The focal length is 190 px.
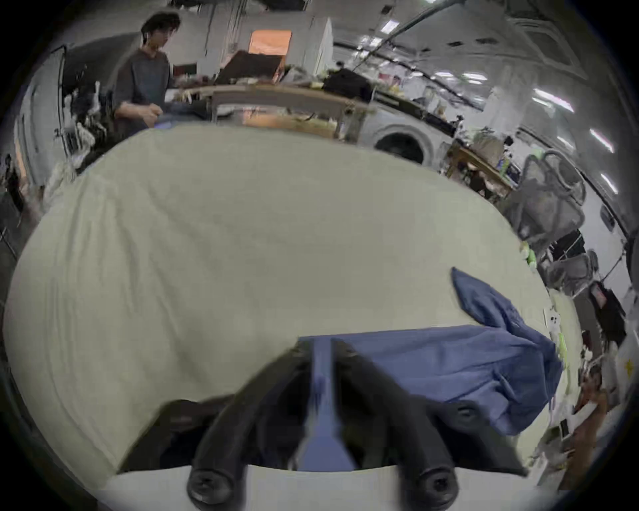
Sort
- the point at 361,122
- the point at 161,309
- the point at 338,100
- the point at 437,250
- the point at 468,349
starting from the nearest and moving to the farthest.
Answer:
the point at 161,309 → the point at 468,349 → the point at 437,250 → the point at 338,100 → the point at 361,122

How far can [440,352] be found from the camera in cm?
19.6

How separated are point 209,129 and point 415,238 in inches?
29.44

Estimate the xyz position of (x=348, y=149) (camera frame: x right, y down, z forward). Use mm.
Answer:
(103, -375, 598)

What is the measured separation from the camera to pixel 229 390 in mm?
132

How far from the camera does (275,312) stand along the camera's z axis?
192 millimetres

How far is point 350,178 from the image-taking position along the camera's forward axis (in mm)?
435

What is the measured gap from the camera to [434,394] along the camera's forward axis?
0.497 ft

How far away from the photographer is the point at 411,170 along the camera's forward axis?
634mm

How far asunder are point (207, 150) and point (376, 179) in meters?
0.459

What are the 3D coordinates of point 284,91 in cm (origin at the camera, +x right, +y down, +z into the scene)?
(-15.0, -70.1, 59.7)

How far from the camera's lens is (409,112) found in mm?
783

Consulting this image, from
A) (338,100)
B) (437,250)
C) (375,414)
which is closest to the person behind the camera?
(375,414)

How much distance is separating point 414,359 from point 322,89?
1.171m

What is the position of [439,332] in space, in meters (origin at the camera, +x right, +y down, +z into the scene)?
(0.163, 0.104, 0.212)

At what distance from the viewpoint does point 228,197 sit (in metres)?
0.288

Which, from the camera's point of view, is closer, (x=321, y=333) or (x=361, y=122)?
(x=321, y=333)

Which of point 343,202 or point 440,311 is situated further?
point 343,202

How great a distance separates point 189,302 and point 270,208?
18.7 centimetres

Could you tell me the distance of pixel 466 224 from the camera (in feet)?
1.506

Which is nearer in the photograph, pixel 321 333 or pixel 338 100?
pixel 321 333

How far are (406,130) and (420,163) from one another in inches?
10.43

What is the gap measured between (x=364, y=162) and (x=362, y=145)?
58.9 centimetres
